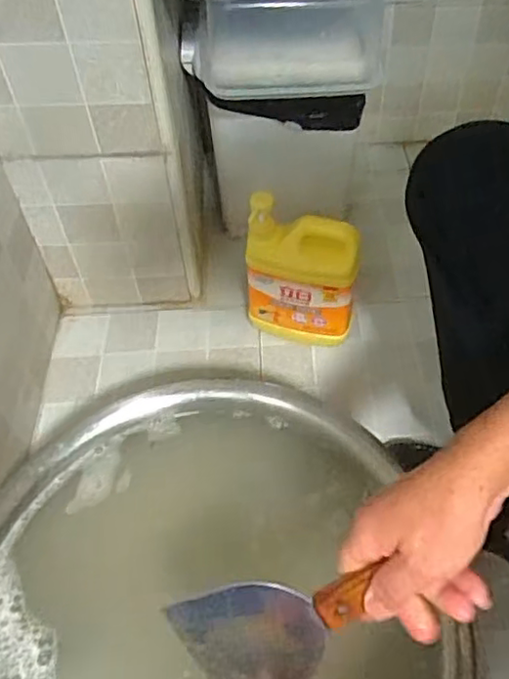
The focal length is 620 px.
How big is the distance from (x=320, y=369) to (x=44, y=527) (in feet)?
1.29

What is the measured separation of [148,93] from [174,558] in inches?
18.68

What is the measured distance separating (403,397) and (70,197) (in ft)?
1.67

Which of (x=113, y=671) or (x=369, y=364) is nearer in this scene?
(x=113, y=671)

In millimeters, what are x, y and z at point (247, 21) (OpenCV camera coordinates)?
(-8, -361, 647)

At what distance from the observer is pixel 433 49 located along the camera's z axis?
98.1 cm

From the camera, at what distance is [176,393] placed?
723 mm

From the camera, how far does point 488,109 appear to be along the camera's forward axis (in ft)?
3.53

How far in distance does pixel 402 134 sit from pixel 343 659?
0.86m

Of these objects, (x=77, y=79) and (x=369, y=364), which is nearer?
(x=77, y=79)

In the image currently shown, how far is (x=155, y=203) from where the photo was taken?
79.6cm

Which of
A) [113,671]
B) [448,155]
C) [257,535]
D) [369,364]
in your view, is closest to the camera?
[448,155]

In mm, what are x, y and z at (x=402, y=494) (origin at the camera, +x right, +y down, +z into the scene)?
(103, 100, 442)

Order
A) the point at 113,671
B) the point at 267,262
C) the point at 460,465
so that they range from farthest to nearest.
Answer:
the point at 267,262, the point at 113,671, the point at 460,465

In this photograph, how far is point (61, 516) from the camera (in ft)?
2.19

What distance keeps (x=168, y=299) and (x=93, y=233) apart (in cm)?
17.1

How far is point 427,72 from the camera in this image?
1.02 meters

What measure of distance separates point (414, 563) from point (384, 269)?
2.131ft

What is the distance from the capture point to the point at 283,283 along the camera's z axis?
0.80m

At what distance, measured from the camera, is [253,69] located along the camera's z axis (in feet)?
2.44

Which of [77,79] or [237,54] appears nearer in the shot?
[77,79]

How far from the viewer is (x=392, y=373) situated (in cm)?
87.1

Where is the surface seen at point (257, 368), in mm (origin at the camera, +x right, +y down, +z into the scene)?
(8, 31, 905)
